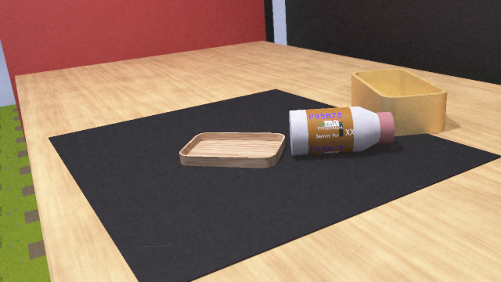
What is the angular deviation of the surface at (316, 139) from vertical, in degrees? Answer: 0°
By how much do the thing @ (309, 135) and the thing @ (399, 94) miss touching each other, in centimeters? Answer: 2 cm
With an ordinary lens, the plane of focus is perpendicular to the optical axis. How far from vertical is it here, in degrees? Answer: 20°
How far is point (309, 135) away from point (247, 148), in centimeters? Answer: 8 cm
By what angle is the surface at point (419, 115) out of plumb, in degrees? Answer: 0°
